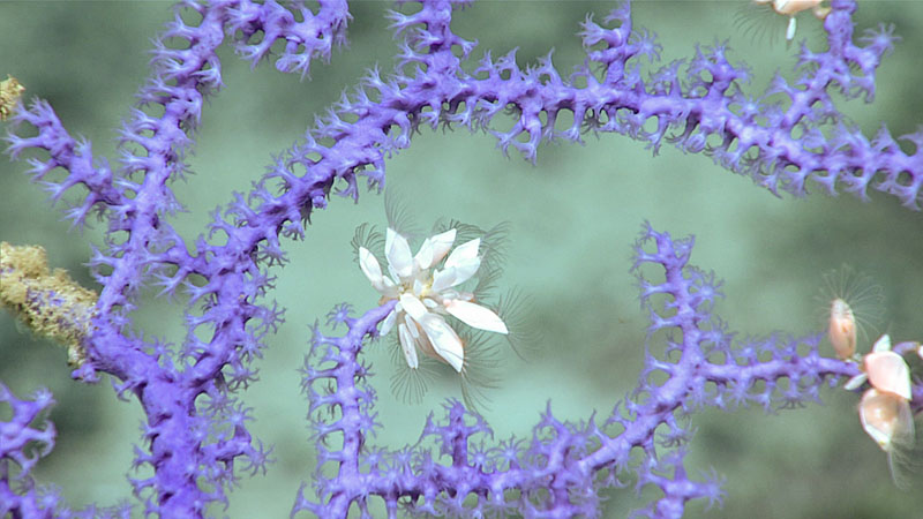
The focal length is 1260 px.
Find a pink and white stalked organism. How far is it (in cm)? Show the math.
Location: (849, 308)
Edges: (846, 359), (852, 268)
Span in pixels = √((852 − 846)² + (359 − 268)²) = 91 px
Physical span ≈ 3.3 cm
Distance = focal length × physical span / span in pixels = 1260 × 3.3 / 91 = 45.7 cm
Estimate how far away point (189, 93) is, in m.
0.418
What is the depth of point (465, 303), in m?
0.426
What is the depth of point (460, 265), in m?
0.422
